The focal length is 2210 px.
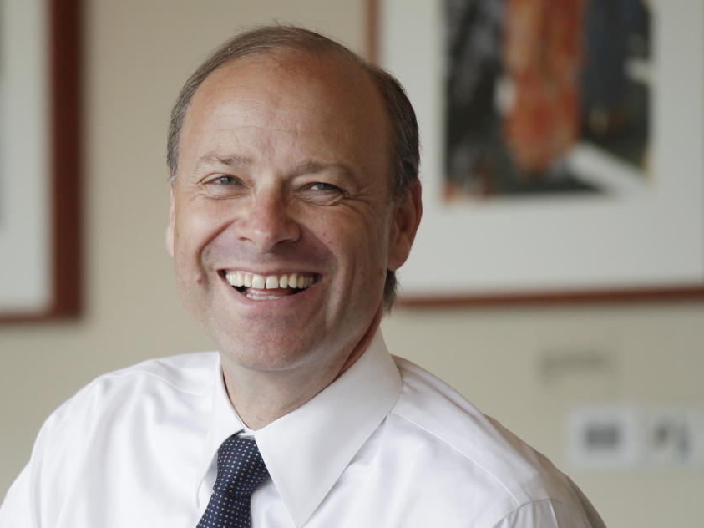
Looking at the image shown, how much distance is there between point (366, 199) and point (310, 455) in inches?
13.4

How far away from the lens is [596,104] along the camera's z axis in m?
4.93

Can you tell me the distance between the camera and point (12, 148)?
553 centimetres

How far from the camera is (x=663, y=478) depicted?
480 centimetres

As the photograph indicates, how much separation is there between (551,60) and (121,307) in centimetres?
125

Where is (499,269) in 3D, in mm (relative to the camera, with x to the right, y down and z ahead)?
(331, 12, 4956)

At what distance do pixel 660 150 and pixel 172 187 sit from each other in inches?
76.5

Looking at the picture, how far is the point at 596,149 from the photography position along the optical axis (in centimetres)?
492

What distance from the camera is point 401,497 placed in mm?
2731

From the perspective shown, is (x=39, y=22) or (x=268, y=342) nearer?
(x=268, y=342)

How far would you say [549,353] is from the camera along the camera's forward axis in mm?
4937

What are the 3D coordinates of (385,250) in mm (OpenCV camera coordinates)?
(45, -18, 2971)

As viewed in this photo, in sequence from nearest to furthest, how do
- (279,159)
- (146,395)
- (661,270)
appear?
1. (279,159)
2. (146,395)
3. (661,270)

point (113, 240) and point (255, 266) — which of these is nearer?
point (255, 266)

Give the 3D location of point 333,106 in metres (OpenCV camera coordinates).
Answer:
(-0.02, -0.20, 2.79)

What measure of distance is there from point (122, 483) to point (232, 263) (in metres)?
0.49

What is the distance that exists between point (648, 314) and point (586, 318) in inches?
5.4

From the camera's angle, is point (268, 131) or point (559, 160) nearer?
point (268, 131)

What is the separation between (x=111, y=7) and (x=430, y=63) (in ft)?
3.10

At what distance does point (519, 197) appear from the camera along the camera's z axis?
498cm

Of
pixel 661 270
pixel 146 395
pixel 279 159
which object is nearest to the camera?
pixel 279 159

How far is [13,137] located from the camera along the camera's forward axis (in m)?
5.53

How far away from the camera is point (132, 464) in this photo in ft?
10.4
